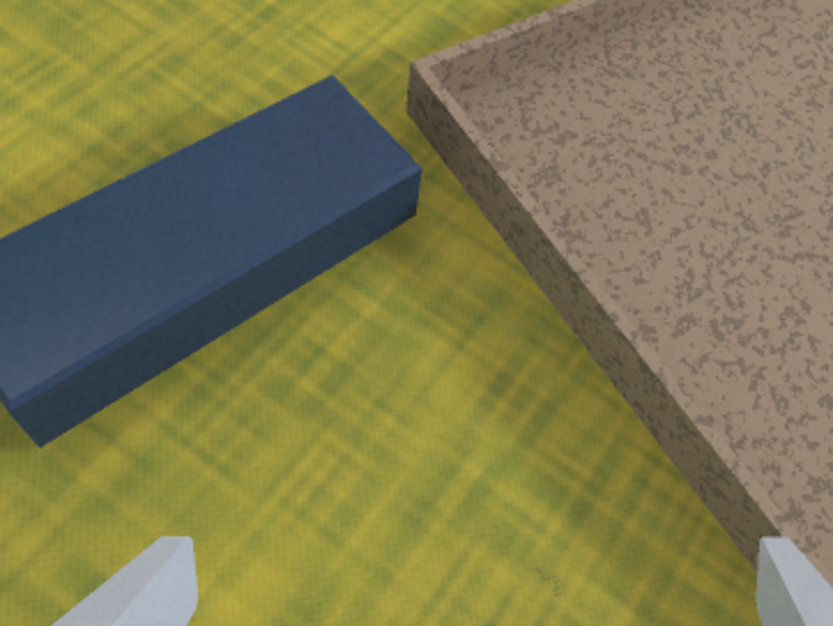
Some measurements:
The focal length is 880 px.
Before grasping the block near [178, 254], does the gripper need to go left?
Yes.
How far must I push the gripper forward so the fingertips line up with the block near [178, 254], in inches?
Around 3.2 in.
